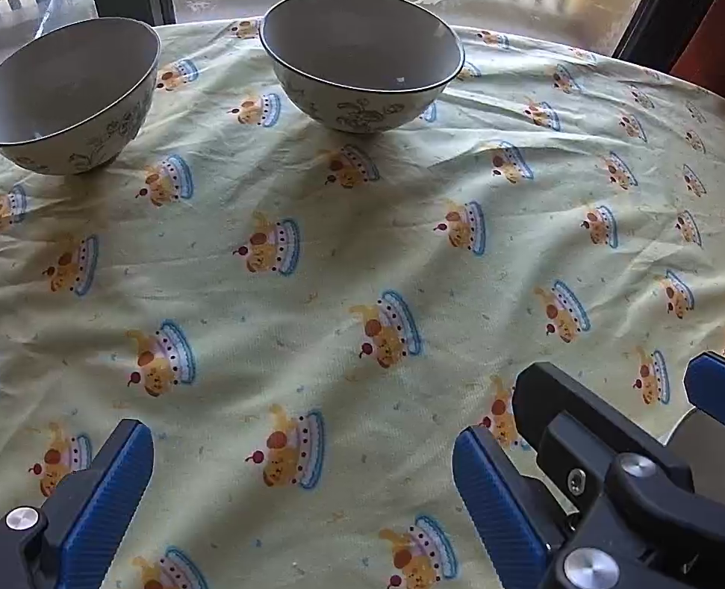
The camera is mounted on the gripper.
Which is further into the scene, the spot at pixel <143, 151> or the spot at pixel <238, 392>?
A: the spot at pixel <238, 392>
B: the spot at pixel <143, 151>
B: the spot at pixel <143, 151>
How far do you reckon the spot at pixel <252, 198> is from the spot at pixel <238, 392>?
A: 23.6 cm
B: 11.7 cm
B: 11.7 cm
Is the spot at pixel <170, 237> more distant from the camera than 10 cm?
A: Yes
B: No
A: Yes
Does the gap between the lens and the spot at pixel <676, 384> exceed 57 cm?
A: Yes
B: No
B: No
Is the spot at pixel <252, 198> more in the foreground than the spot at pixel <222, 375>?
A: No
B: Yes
A: No
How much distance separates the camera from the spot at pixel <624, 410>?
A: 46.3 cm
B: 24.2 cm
B: 24.2 cm
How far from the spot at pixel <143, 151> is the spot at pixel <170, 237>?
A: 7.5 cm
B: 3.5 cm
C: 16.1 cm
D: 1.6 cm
A: 7.5 cm
